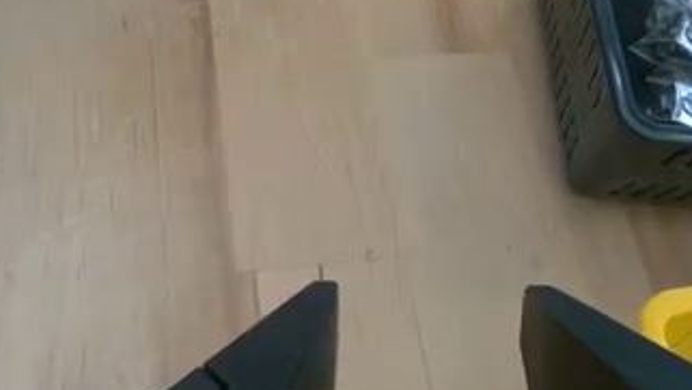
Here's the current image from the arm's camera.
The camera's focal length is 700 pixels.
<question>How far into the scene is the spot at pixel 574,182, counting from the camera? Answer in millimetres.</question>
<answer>196 millimetres.</answer>
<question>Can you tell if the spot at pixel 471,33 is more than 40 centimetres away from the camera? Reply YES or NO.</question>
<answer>NO.</answer>
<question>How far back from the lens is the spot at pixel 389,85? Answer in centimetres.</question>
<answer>21.0 centimetres.</answer>
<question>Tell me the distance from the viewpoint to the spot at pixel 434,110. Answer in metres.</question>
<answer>0.208 metres.</answer>
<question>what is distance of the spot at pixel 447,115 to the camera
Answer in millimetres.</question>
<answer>208 millimetres.</answer>
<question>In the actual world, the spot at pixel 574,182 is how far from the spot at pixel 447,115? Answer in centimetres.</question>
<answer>4.2 centimetres.</answer>
